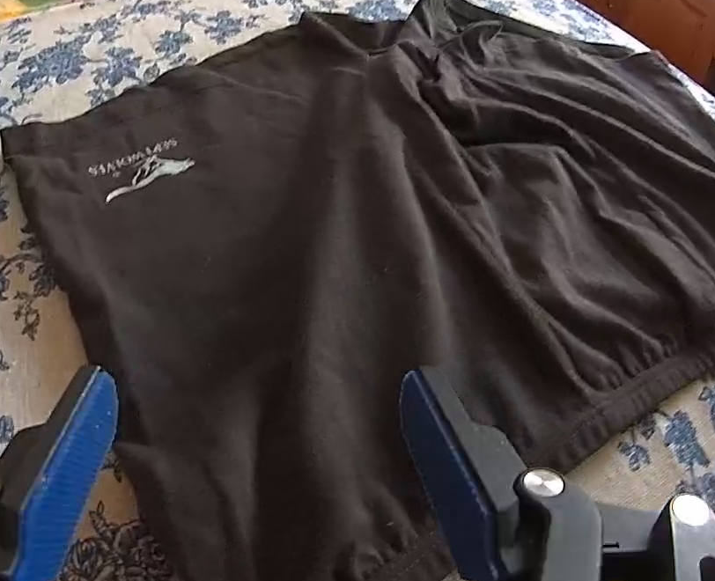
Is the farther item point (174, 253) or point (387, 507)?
point (174, 253)

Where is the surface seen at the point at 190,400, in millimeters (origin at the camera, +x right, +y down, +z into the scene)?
(-46, 32, 145)

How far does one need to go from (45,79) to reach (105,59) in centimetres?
3.9

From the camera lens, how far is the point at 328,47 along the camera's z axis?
0.281 m

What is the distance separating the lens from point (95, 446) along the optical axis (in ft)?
0.320

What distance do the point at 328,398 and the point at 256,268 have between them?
5.9 cm

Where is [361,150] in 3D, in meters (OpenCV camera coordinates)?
(0.002, -0.053, 0.202)

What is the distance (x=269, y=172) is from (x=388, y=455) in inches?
5.03

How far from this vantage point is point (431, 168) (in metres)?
0.207

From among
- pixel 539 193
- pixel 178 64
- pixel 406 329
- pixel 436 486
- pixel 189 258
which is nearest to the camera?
pixel 436 486

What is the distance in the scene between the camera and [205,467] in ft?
0.405

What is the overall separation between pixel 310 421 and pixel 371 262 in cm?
5.8

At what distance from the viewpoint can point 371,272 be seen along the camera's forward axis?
0.558ft

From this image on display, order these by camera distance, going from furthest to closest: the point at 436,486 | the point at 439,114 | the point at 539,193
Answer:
the point at 439,114, the point at 539,193, the point at 436,486

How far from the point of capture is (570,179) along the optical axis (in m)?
0.230

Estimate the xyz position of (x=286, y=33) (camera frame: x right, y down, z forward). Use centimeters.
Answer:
(-3.9, -15.4, 29.8)

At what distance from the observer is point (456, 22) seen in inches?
13.33

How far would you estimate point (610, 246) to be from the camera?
212mm

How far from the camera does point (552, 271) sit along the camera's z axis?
0.186 m

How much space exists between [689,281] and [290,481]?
17.5cm

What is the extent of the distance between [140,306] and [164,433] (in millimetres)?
47

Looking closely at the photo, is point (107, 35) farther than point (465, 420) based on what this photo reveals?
Yes
